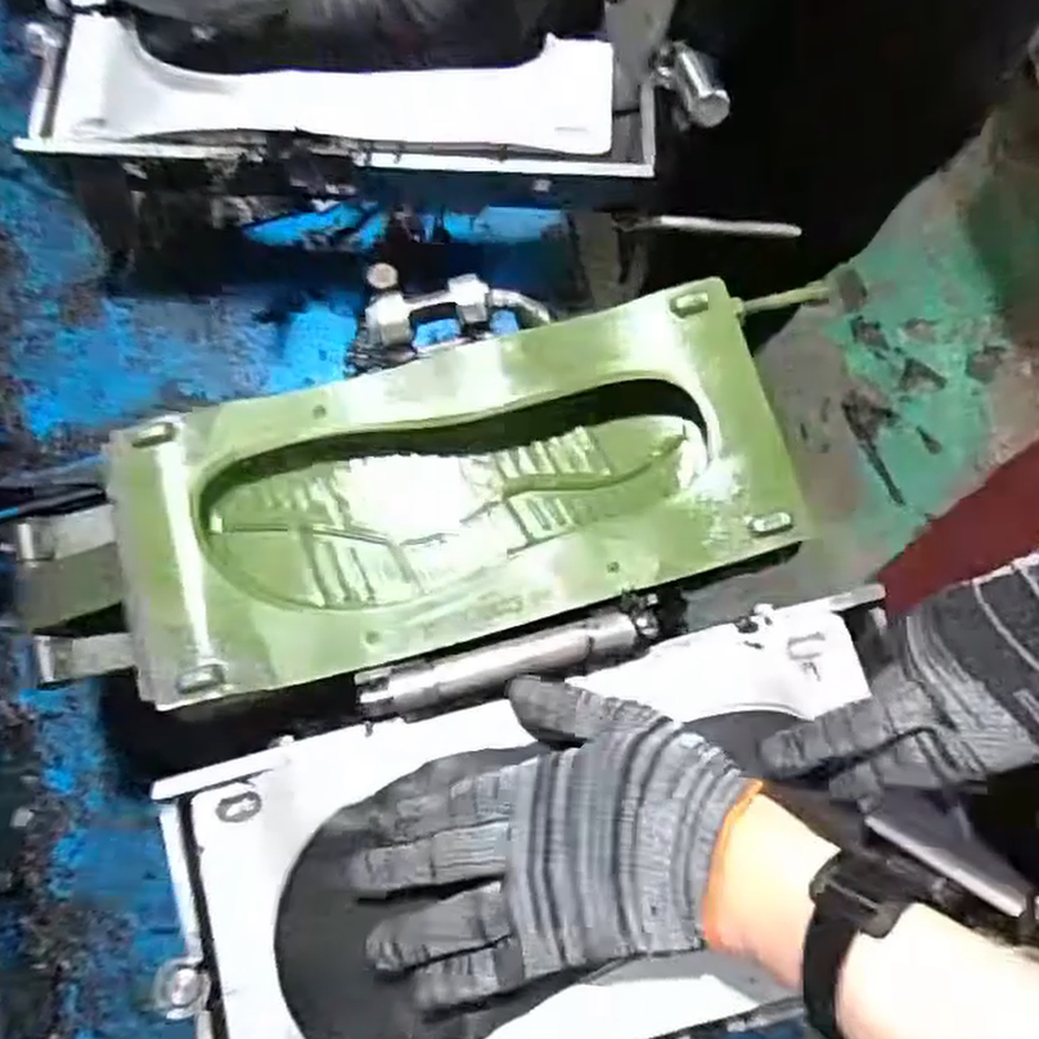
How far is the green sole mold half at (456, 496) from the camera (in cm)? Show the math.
Edge pixels: (122, 583), (771, 414)
Actual span ≈ 38.7 cm
Span in pixels = √((771 - 122)² + (583 - 414)²) = 671 px
Focal length ≈ 900 px
Depth = focal length · actual span / span in pixels = 900 · 38.7 / 671 = 51.9 cm
